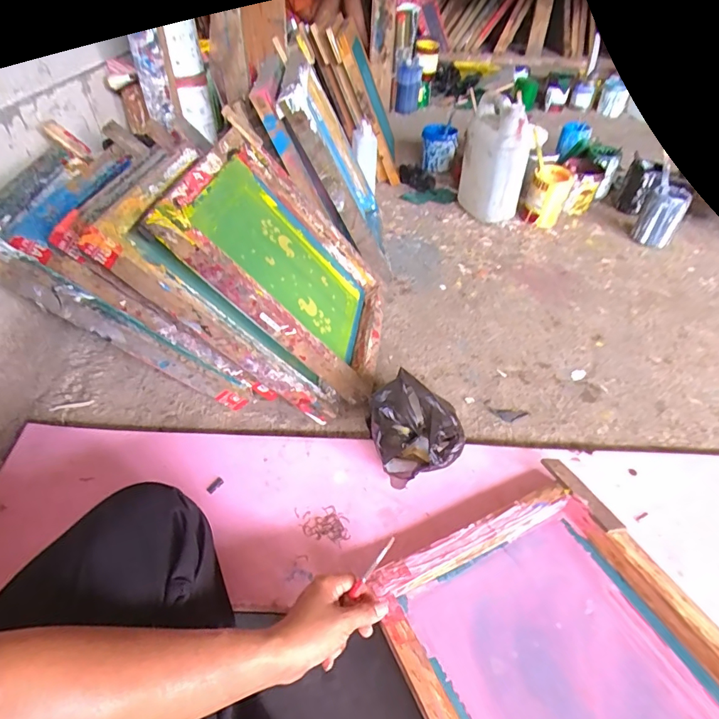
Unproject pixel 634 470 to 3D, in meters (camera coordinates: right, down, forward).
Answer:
(0.440, 0.177, 0.724)

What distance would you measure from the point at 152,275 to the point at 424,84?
167.1 cm

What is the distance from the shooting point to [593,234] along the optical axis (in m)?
1.260

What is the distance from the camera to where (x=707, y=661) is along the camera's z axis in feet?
1.696

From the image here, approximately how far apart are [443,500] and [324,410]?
9.59 inches

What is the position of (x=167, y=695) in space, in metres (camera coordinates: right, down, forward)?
(-0.162, 0.282, 0.380)

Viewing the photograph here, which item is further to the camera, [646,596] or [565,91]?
[565,91]

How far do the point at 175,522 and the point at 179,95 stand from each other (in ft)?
2.604

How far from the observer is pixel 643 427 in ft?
2.650

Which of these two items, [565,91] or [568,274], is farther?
[565,91]

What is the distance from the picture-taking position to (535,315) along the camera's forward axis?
1016 mm

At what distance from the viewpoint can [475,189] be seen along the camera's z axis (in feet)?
4.190

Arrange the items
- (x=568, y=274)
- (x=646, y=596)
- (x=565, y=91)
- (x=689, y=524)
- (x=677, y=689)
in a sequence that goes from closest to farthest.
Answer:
(x=677, y=689)
(x=646, y=596)
(x=689, y=524)
(x=568, y=274)
(x=565, y=91)

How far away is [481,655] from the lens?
544mm

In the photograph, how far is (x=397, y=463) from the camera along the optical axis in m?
0.715

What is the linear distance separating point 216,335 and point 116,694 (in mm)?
440

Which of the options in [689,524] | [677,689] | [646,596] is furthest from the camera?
[689,524]

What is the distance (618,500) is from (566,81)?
1819 mm

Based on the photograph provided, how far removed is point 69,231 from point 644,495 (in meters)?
0.910

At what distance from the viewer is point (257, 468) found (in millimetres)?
718

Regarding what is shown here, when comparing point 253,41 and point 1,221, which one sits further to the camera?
point 253,41

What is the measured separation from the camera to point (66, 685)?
34.1cm

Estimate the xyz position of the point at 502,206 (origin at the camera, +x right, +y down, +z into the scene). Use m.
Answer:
(0.397, -0.423, 1.252)
